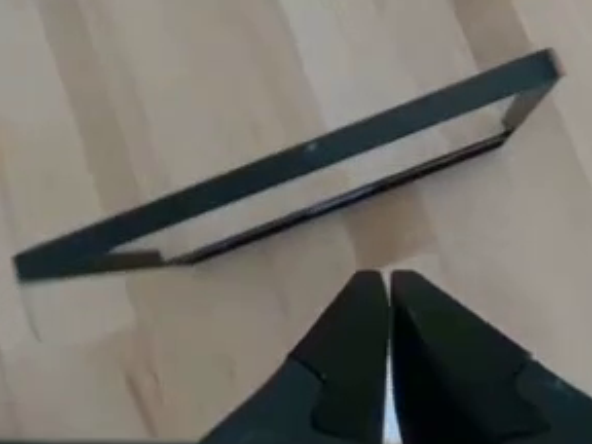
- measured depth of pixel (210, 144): 37.6 centimeters
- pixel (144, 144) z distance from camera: 38.4 centimeters
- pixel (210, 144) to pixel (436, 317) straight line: 30.5 centimeters
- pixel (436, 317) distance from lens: 8.3 centimeters
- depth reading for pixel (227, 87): 37.6 centimeters
